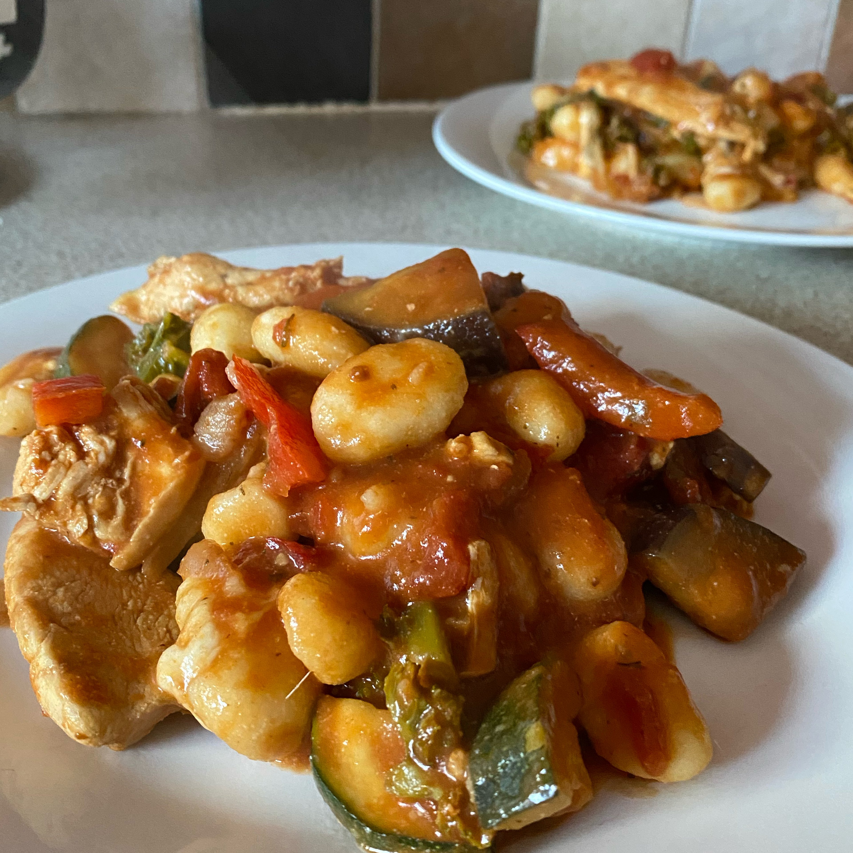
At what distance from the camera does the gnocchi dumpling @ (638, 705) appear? Around 9.2 in.
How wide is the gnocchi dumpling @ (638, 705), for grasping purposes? Around 0.8 in.
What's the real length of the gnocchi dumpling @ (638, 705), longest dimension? Around 1.2 in.
